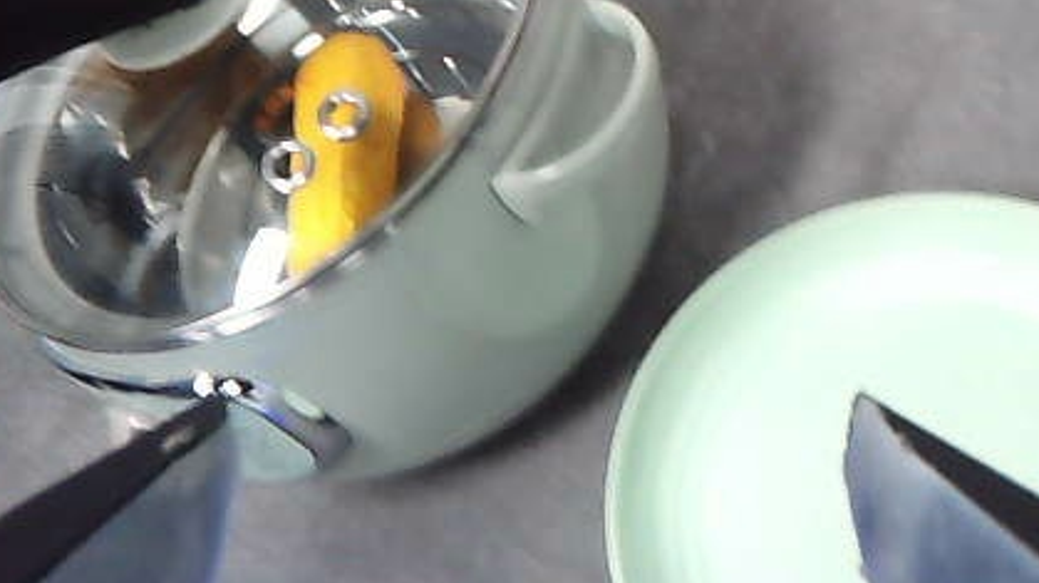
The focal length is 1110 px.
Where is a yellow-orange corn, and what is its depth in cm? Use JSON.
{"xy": [343, 142], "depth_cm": 42.4}
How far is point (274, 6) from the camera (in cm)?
49.4
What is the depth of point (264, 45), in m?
0.500
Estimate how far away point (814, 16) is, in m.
0.486
